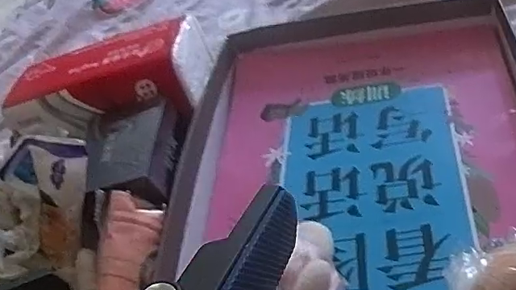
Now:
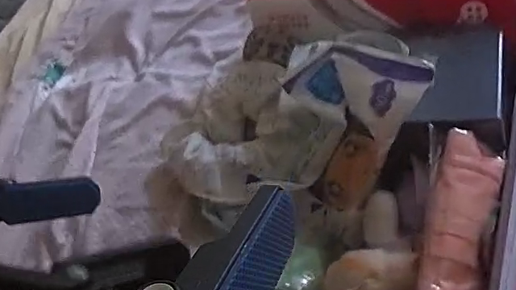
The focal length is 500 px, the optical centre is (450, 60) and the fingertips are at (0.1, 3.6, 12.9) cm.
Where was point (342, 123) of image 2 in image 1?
[38, 199]
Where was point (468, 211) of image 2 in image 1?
[127, 255]
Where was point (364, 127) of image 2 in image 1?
[50, 199]
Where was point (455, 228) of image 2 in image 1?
[116, 269]
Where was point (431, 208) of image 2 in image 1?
[100, 256]
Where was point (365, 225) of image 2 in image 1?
[77, 277]
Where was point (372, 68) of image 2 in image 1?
[52, 151]
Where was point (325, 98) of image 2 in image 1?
[28, 181]
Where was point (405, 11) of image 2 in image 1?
[100, 99]
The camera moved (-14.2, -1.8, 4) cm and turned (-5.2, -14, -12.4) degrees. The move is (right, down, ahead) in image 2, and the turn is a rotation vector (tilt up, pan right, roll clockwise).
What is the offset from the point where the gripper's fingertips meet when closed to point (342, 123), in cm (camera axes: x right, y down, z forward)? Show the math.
In image 1: (38, 199)
Lens distortion: too large to triangulate
Depth by eye ≈ 22.4 cm
Right of the camera ≈ -5.0 cm
Down from the camera ≈ 2.9 cm
Offset = (right, down, depth) - fingertips = (-5.0, 2.9, 22.4) - (0.1, 3.6, 12.9) = (-5.1, -0.7, 9.5) cm
Between the fingers? no
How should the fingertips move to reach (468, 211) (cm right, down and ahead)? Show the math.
In image 1: (127, 255)
Lens distortion: too large to triangulate
Depth by eye ≈ 21.7 cm
Right of the camera ≈ 0.8 cm
Down from the camera ≈ 6.8 cm
Offset = (right, down, depth) - fingertips = (0.8, 6.8, 21.7) - (0.1, 3.6, 12.9) = (0.7, 3.2, 8.8) cm
Between the fingers? no
